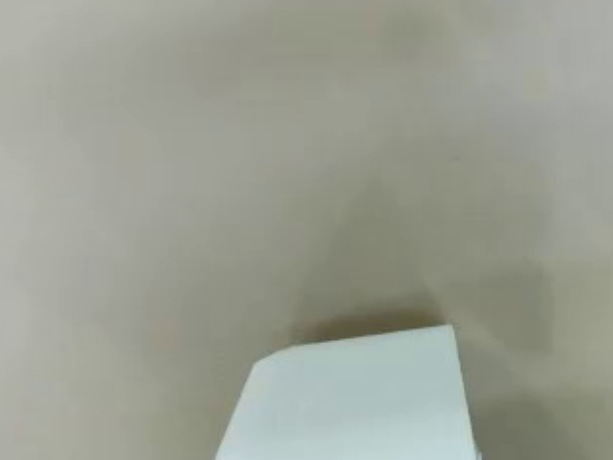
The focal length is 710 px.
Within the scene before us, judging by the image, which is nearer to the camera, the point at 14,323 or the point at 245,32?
the point at 245,32

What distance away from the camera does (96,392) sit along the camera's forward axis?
197mm

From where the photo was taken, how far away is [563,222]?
164mm

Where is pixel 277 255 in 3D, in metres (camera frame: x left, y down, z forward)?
(0.007, 0.006, 0.178)

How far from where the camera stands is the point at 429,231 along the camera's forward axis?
0.170m

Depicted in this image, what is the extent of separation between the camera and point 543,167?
0.162m

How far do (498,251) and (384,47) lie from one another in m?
0.056

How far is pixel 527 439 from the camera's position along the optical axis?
0.591 feet

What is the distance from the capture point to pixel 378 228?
0.565 feet

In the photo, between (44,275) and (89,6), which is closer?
(89,6)

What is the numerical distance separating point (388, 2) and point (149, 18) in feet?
0.190

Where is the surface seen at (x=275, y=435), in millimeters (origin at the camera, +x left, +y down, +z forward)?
(6, 37, 126)

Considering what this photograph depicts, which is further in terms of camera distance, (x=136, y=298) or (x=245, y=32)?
(x=136, y=298)

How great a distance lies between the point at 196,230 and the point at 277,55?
48 mm

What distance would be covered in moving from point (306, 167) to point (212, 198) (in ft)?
0.083

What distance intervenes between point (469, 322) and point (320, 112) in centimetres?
6.4

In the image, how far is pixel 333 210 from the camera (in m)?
0.173

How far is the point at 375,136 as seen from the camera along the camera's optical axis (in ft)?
0.547

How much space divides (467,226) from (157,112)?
0.081 metres

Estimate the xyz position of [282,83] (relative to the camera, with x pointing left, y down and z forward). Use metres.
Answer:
(0.006, -0.035, 0.167)

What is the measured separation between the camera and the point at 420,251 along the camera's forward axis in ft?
0.564
